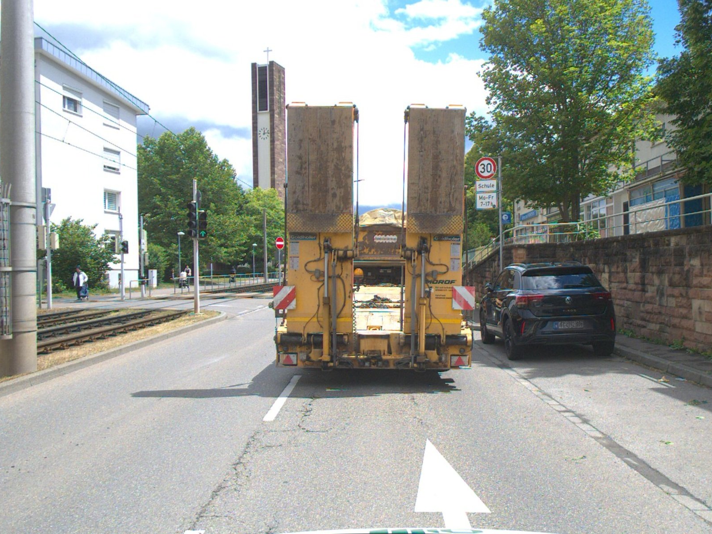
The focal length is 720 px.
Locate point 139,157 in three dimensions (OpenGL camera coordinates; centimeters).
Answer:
(-1830, 882, -6178)

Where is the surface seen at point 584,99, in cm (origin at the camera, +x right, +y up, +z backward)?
(649, 454, -2007)

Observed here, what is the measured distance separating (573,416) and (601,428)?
449 mm

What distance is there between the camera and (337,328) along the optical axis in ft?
29.1

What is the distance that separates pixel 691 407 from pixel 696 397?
61 centimetres

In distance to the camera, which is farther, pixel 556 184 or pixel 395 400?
pixel 556 184

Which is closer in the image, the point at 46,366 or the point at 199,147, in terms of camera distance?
the point at 46,366

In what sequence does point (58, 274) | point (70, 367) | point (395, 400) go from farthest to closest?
1. point (58, 274)
2. point (70, 367)
3. point (395, 400)

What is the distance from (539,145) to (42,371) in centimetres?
1527

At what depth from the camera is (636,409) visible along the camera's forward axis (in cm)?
757

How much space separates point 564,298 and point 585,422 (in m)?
4.58

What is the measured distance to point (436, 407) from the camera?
8.05 metres

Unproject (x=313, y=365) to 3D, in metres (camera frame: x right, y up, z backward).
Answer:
(-0.55, -1.19, -9.23)

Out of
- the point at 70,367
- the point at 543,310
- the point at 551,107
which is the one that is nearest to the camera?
the point at 70,367

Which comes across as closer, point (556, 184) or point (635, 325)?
point (635, 325)

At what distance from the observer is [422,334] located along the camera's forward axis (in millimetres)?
8913

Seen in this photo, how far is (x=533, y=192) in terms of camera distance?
22.5m

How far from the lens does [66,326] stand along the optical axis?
21.8m

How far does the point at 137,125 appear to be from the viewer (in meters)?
52.5

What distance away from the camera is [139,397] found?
28.2ft

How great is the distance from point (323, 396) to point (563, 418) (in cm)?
285

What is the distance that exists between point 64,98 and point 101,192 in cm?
628

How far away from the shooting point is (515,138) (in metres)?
21.3
